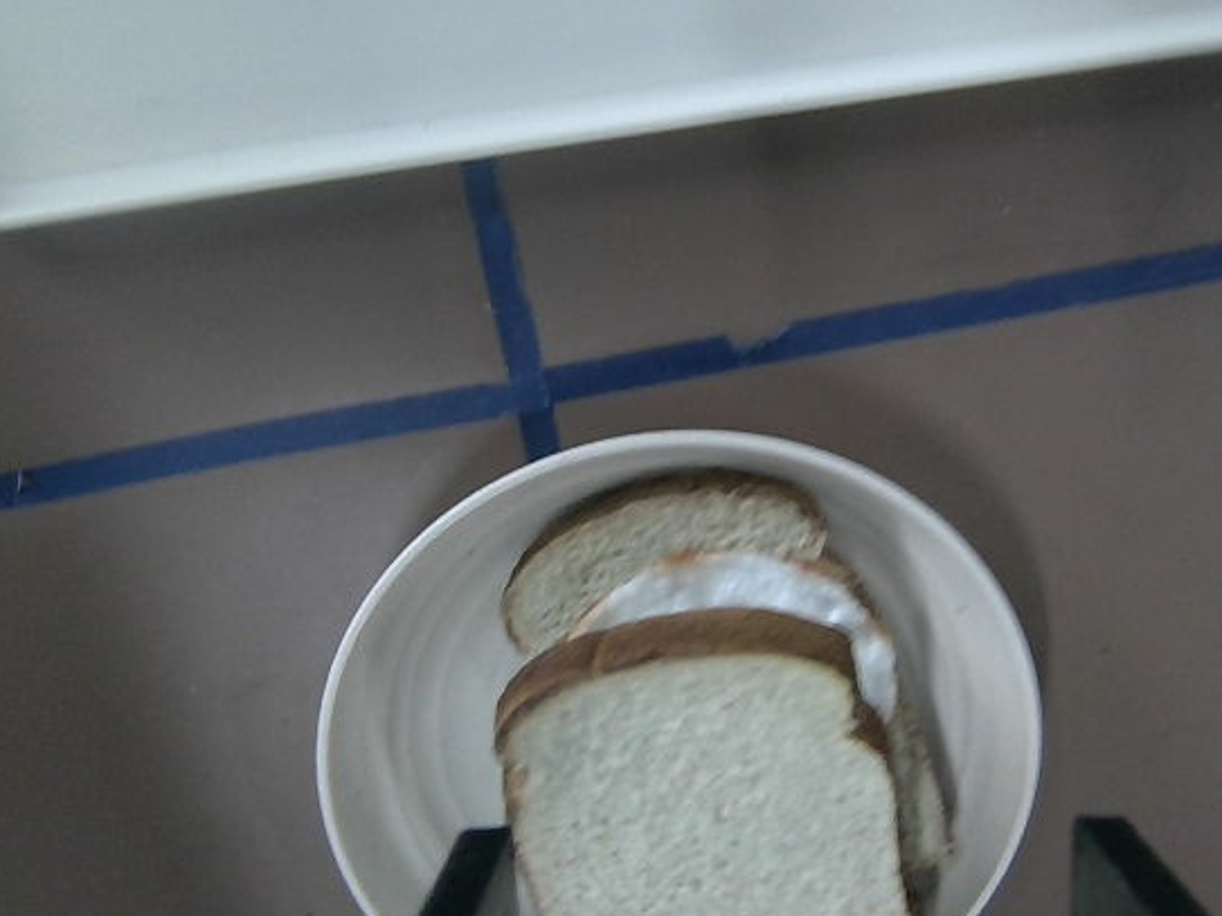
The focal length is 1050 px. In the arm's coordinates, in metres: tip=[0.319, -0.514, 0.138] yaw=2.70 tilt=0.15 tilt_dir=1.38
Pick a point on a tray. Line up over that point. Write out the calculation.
Tray: at (190, 68)
Going straight down, the gripper lands at: (748, 637)
Offset right in the image ≈ -0.128 m
Offset up in the image ≈ 0.130 m
Image right, in the arm's axes = (cos(yaw), sin(yaw)) = (cos(2.70), sin(2.70)) = (-0.904, 0.427)
Image up, in the arm's axes = (-sin(yaw), cos(yaw)) = (-0.427, -0.904)
Move = offset right * image right + offset up * image up = -0.128 * (-0.904, 0.427) + 0.130 * (-0.427, -0.904) = (0.060, -0.172) m
Goal = tip + move = (0.319, -0.514) + (0.060, -0.172) = (0.379, -0.686) m
Length of the move = sqrt(0.060^2 + (-0.172)^2) = 0.182 m
Lined up already (within 0.02 m)? 0.182 >= 0.02, so no
